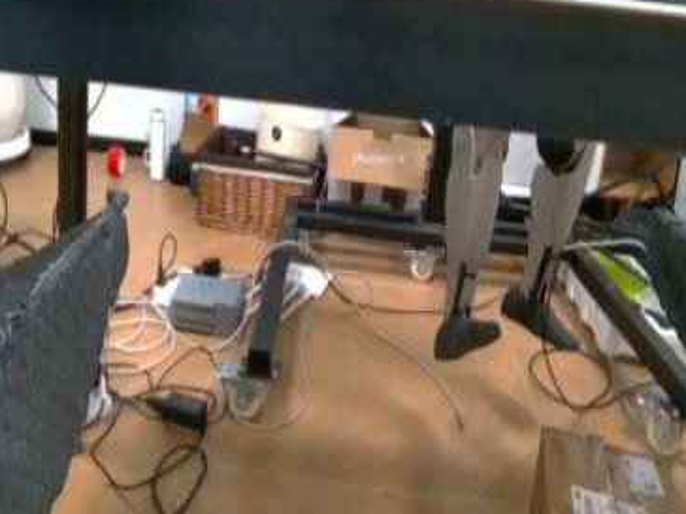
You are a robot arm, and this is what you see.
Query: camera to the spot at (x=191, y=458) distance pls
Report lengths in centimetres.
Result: 127.0 centimetres
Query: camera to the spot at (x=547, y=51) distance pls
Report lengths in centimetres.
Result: 23.8 centimetres
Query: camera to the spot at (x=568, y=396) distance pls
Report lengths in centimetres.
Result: 163.0 centimetres
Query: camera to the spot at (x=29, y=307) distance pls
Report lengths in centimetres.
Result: 7.8 centimetres
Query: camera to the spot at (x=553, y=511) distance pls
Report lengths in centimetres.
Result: 93.9 centimetres
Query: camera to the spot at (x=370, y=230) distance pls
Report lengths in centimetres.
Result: 200.9 centimetres
